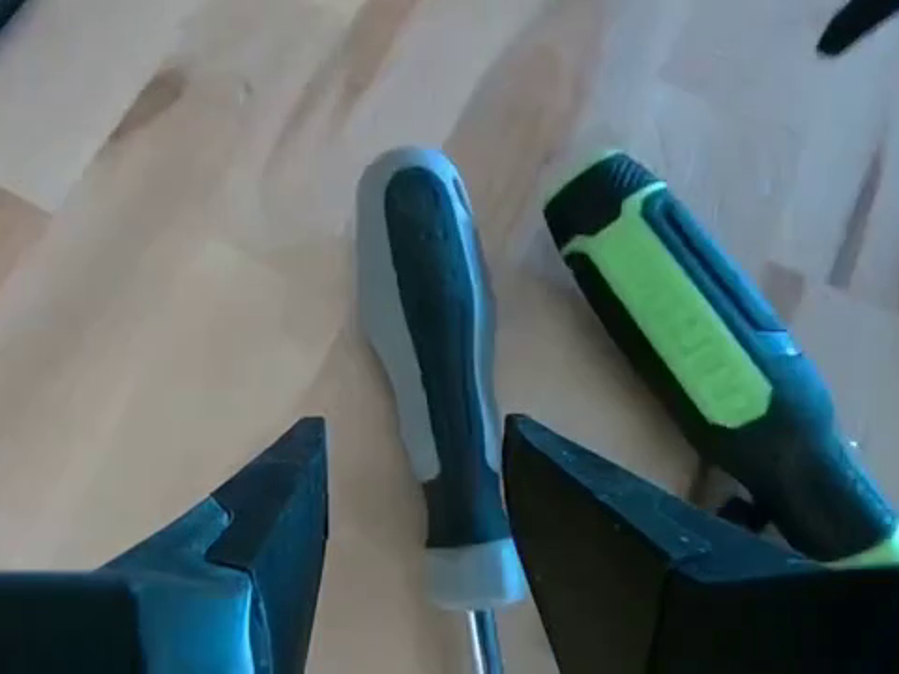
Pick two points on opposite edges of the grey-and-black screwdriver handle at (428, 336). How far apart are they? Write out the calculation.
Actual size ≈ 9.9 cm
Endpoints: (406, 146), (461, 609)
Size in the image = sqrt((461 - 406)^2 + (609 - 146)^2) = 466 px
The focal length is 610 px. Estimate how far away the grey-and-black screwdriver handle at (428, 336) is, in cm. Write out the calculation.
Depth = focal length * actual size / size in the image = 610 * 9.9 / 466 = 13.0 cm
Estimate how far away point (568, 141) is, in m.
0.17
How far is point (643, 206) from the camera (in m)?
0.13
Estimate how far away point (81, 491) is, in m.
0.14
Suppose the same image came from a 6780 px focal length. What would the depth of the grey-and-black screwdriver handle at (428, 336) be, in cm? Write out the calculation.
Depth = focal length * actual size / size in the image = 6780 * 9.9 / 466 = 144.0 cm
